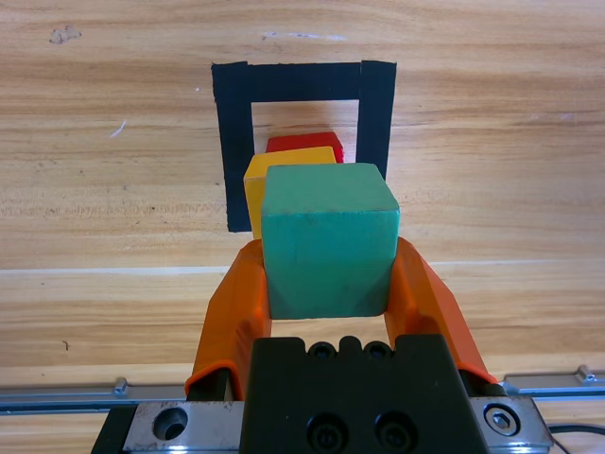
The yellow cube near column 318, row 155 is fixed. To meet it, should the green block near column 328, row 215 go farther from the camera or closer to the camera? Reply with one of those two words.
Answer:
farther
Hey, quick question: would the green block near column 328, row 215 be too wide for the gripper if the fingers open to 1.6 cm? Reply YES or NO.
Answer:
YES
